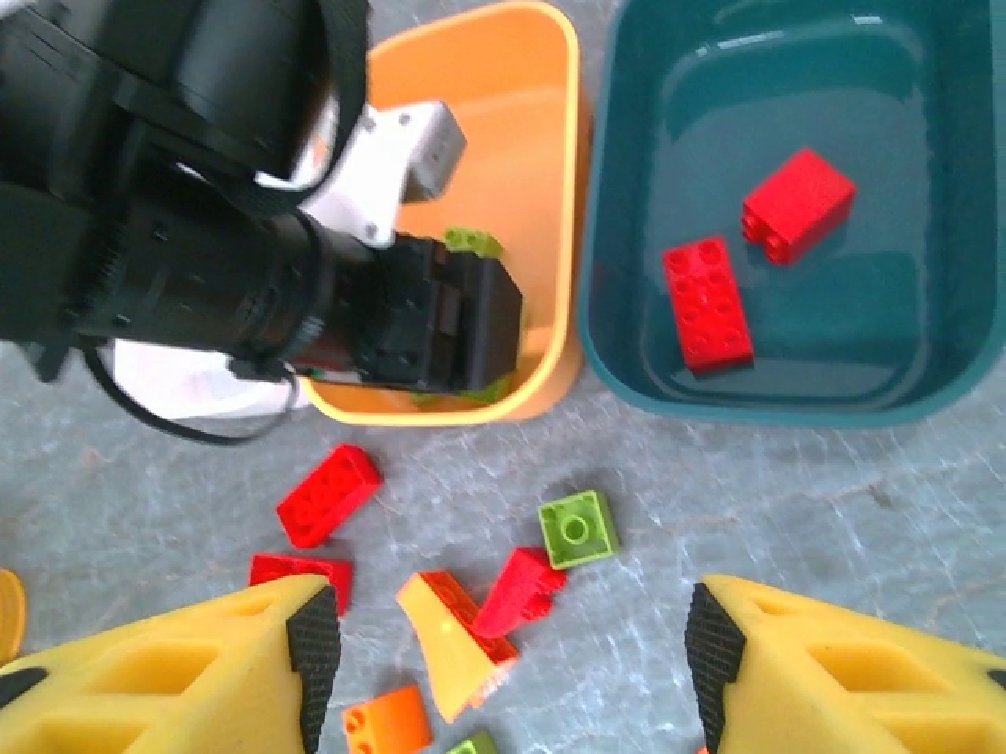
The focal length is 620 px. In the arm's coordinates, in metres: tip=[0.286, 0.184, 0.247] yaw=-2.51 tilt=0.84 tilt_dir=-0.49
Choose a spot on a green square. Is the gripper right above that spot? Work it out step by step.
Green square: pixel (577, 527)
Going straight down, the gripper lands at: (718, 565)
Error right in the picture ≈ -0.064 m
Error up in the picture ≈ 0.019 m
Picture right, in the arm's axes = (cos(yaw), sin(yaw)) = (cos(-2.51), sin(-2.51)) = (-0.807, -0.590)
Picture up, in the arm's axes = (-sin(yaw), cos(yaw)) = (0.590, -0.807)
Move = error right × picture right + error up × picture up = -0.064 × (-0.807, -0.590) + 0.019 × (0.590, -0.807) = (0.063, 0.022) m
Target = tip + move = (0.286, 0.184) + (0.063, 0.022) = (0.349, 0.206) m
Length of the move = √(0.063² + 0.022²) = 0.067 m
Lined up (within 0.02 m)? 0.067 ≥ 0.02, so no
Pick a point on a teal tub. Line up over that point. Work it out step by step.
Teal tub: pixel (945, 377)
Going straight down, the gripper lands at: (718, 565)
Error right in the picture ≈ 0.098 m
Error up in the picture ≈ 0.072 m
Picture right, in the arm's axes = (cos(yaw), sin(yaw)) = (cos(-2.51), sin(-2.51)) = (-0.807, -0.590)
Picture up, in the arm's axes = (-sin(yaw), cos(yaw)) = (0.590, -0.807)
Move = error right × picture right + error up × picture up = 0.098 × (-0.807, -0.590) + 0.072 × (0.590, -0.807) = (-0.037, -0.116) m
Target = tip + move = (0.286, 0.184) + (-0.037, -0.116) = (0.249, 0.068) m
Length of the move = √((-0.037)² + (-0.116)²) = 0.122 m
Lined up already (within 0.02 m)? 0.122 ≥ 0.02, so no
